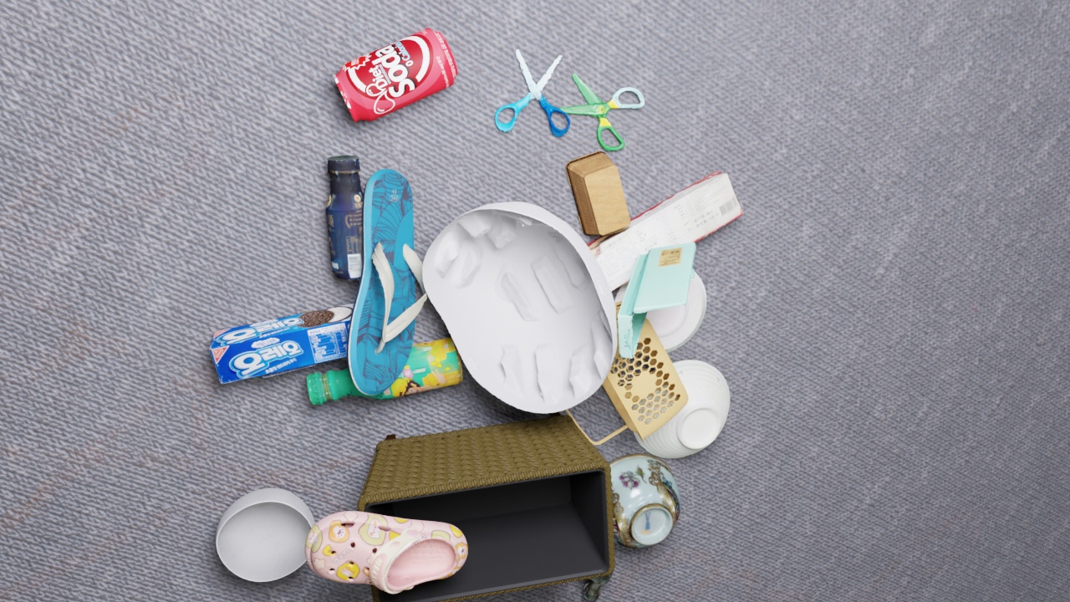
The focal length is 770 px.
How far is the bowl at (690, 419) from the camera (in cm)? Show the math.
Edge pixels: (711, 364), (662, 458)
True size ≈ 16.9 cm
Size in pixels = √((711 − 662)² + (458 − 364)²) = 106 px
Depth = focal length × true size / size in pixels = 770 × 16.9 / 106 = 122.8 cm
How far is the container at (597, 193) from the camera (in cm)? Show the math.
Edge pixels: (587, 155), (610, 234)
True size ≈ 11.7 cm
Size in pixels = √((610 − 587)² + (234 − 155)²) = 82 px
Depth = focal length × true size / size in pixels = 770 × 11.7 / 82 = 109.9 cm
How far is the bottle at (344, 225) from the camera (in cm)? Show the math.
Edge pixels: (344, 155), (343, 279)
True size ≈ 16.1 cm
Size in pixels = √((344 − 343)² + (279 − 155)²) = 124 px
Depth = focal length × true size / size in pixels = 770 × 16.1 / 124 = 100.0 cm
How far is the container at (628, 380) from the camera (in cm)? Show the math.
Edge pixels: (669, 357), (593, 444)
True size ≈ 17.2 cm
Size in pixels = √((669 − 593)² + (444 − 357)²) = 116 px
Depth = focal length × true size / size in pixels = 770 × 17.2 / 116 = 114.2 cm
